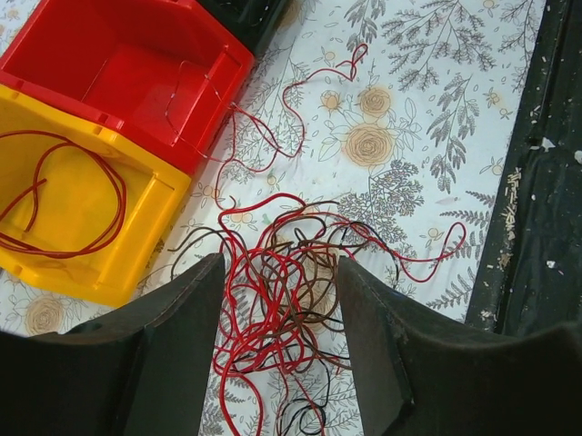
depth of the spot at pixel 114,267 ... 27 centimetres.
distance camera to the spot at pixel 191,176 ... 30 centimetres.
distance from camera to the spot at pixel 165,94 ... 35 centimetres.
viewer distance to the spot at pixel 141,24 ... 32 centimetres.
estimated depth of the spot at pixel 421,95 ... 31 centimetres.
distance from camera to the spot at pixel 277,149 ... 32 centimetres.
